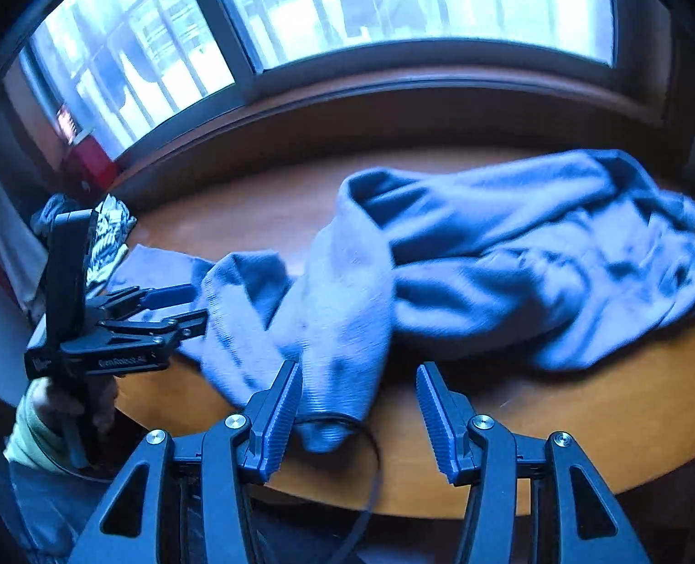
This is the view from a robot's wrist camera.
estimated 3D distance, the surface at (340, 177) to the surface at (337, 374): 11 inches.
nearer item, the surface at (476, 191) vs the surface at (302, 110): The surface at (476, 191).
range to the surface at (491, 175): 9 inches.
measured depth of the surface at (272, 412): 3 inches.
